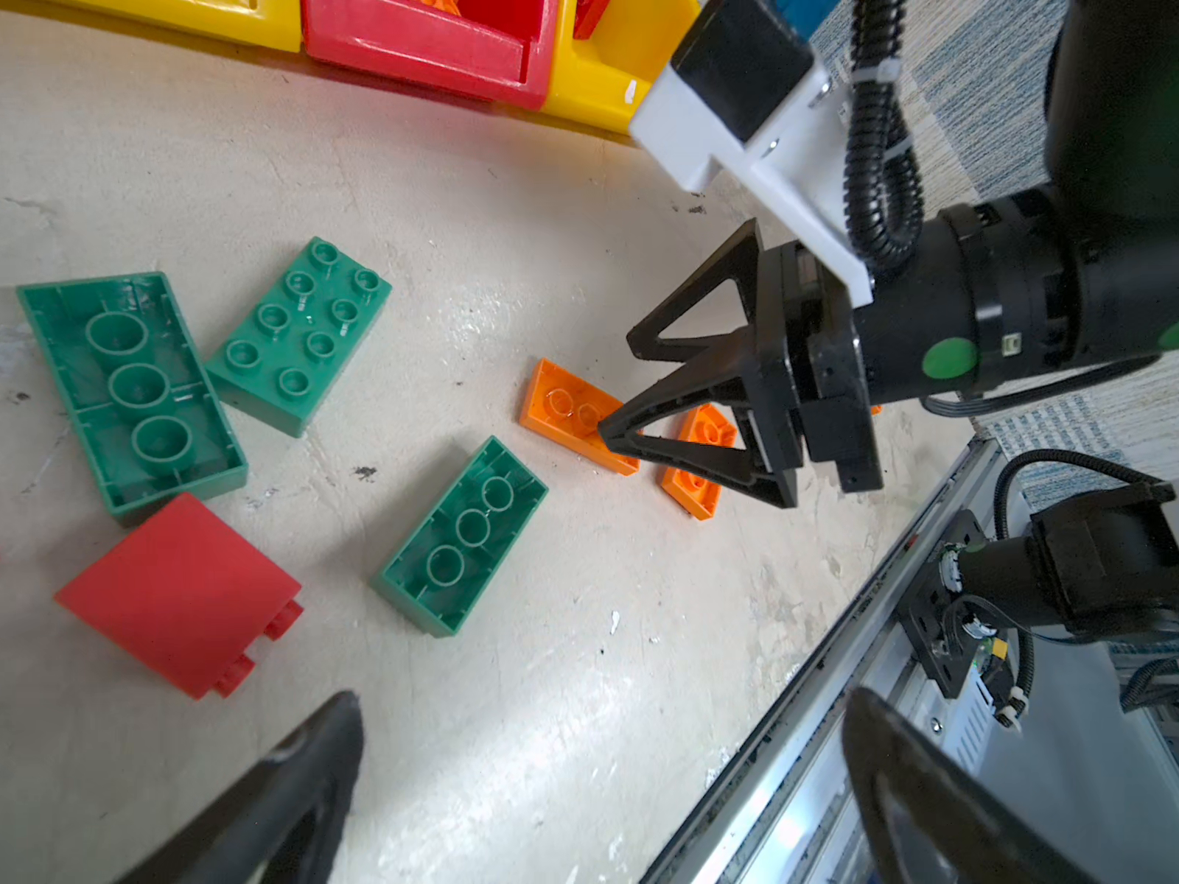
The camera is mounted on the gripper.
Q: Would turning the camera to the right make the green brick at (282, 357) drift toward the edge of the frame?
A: yes
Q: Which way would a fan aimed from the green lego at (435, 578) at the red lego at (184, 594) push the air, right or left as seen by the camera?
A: left
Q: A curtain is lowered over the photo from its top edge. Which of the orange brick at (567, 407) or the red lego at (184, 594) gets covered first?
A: the orange brick
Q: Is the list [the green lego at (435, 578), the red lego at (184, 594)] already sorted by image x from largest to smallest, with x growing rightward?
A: yes
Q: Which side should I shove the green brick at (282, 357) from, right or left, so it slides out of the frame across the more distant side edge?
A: left
